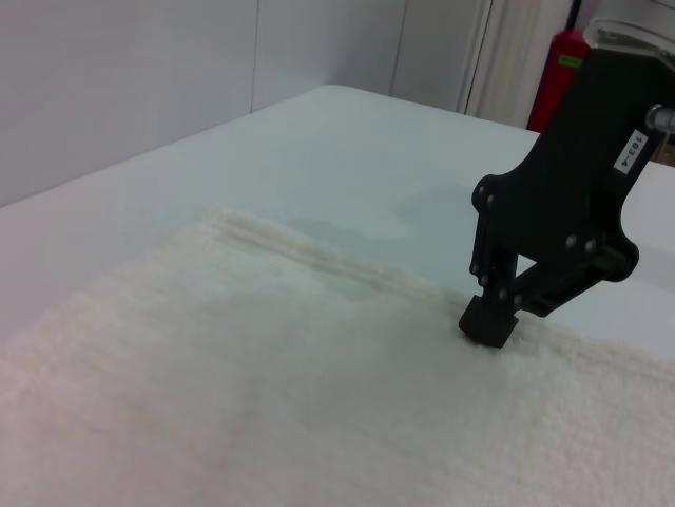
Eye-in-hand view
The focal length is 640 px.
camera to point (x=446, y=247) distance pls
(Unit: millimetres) roughly 429 millimetres
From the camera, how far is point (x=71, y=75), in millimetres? roughly 412 millimetres
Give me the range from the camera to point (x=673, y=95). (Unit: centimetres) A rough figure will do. roughly 27 centimetres
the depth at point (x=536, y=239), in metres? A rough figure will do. roughly 0.29 metres
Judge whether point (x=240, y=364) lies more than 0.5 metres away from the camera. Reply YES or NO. NO
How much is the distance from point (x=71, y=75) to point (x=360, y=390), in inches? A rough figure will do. roughly 11 inches
